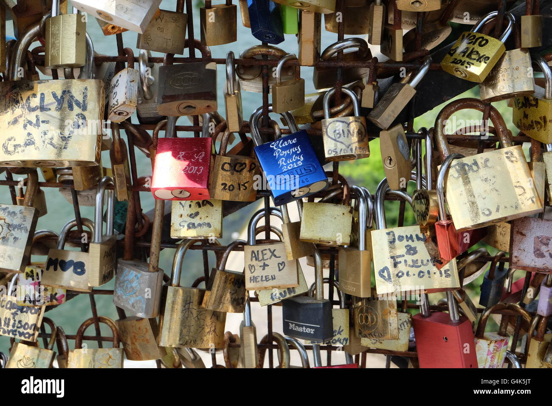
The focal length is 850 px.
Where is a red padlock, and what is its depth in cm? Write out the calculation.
Position in the image: (447, 226)
Endpoints: (445, 159), (457, 255)
Apparent size = √((457 - 445)² + (255 - 159)²) = 97 px
Actual size ≈ 5.9 cm
Distance from the camera = focal length · actual size / apparent size = 850 · 5.9 / 97 = 51.7 cm
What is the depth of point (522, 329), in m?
0.63
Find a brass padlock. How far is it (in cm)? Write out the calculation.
Position in the image: (344, 131)
Endpoints: (335, 88), (349, 160)
Apparent size = √((349 - 335)² + (160 - 88)²) = 73 px
Actual size ≈ 4.5 cm
Distance from the camera = focal length · actual size / apparent size = 850 · 4.5 / 73 = 52.4 cm
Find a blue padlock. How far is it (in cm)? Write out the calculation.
Position in the image: (287, 162)
Endpoints: (259, 108), (306, 196)
Apparent size = √((306 - 259)² + (196 - 108)²) = 100 px
Actual size ≈ 6.3 cm
Distance from the camera = focal length · actual size / apparent size = 850 · 6.3 / 100 = 53.5 cm
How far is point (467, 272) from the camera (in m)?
0.59
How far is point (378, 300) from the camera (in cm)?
57.2
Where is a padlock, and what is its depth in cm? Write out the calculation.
Position in the image: (480, 174)
Endpoints: (456, 100), (504, 220)
Apparent size = √((504 - 456)² + (220 - 100)²) = 129 px
Actual size ≈ 7.7 cm
Distance from the camera = focal length · actual size / apparent size = 850 · 7.7 / 129 = 50.7 cm
